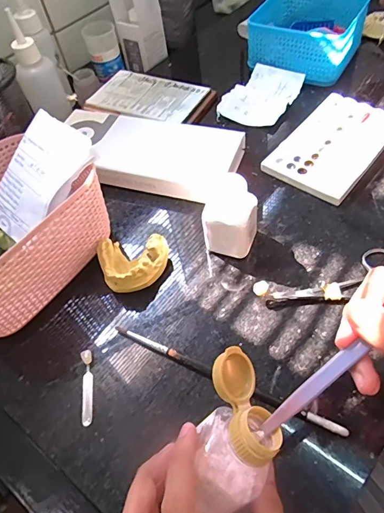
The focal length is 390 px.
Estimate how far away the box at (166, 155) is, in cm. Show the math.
Opposite edges: (67, 123), (245, 147)
True size parallel to the image plane ≈ 20.4 cm
Apparent size = √((245 - 67)² + (147 - 123)²) = 180 px
Distance = focal length × true size / apparent size = 390 × 20.4 / 180 = 44.2 cm
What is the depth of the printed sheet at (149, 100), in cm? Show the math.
Opposite edges: (84, 107), (214, 91)
True size parallel to the image plane ≈ 17.1 cm
Apparent size = √((214 - 84)² + (107 - 91)²) = 131 px
Distance = focal length × true size / apparent size = 390 × 17.1 / 131 = 50.9 cm
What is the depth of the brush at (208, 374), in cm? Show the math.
Opposite edges: (116, 329), (348, 435)
True size parallel to the image plane ≈ 19.4 cm
Apparent size = √((348 - 116)² + (435 - 329)²) = 255 px
Distance = focal length × true size / apparent size = 390 × 19.4 / 255 = 29.7 cm
